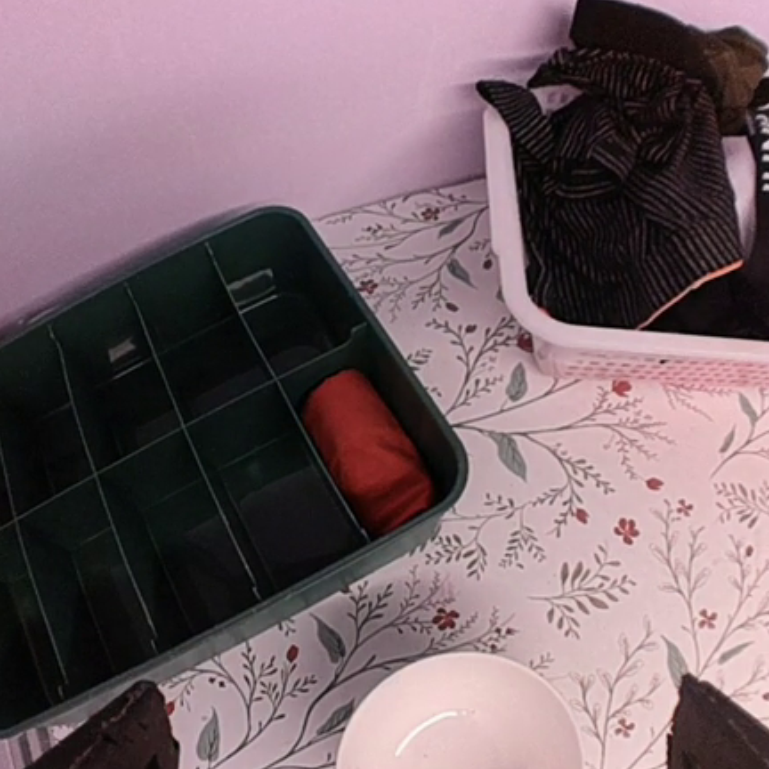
Moving the green divided tray seen at 105,490 over to the bowl seen at 461,752 requires a horizontal shift in the frame to the right.
direction to move the white lattice basket seen at 588,342 to reach the green divided tray seen at 105,490, left or right: left
The vertical direction in the image that takes the gripper toward the bowl seen at 461,752 is down.
Vertical direction of the white lattice basket seen at 588,342 from the green divided tray seen at 105,490 in the frame: up
